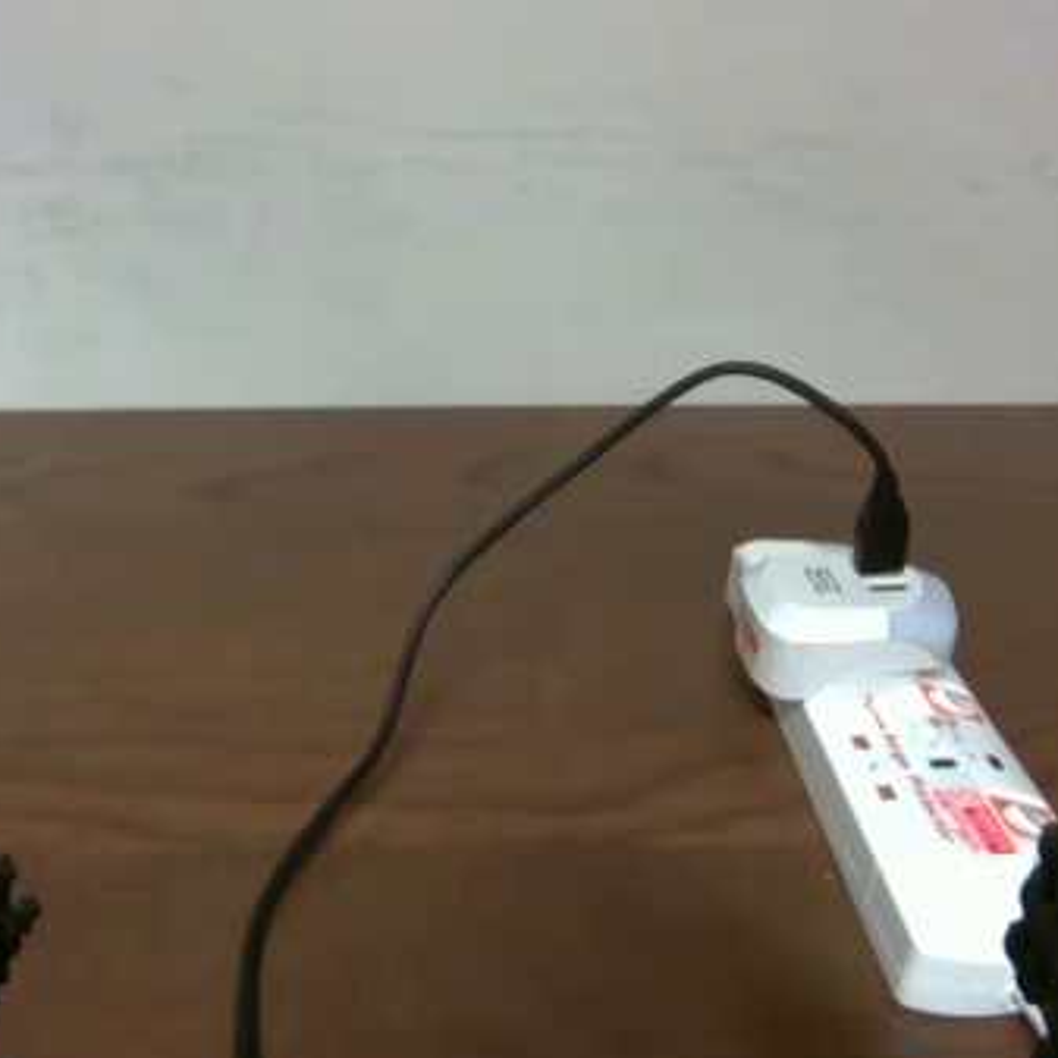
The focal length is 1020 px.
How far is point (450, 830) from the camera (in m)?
0.32
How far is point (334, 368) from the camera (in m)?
0.60
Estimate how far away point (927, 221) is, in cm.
56.6
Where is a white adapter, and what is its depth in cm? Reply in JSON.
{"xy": [930, 805], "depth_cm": 30.1}
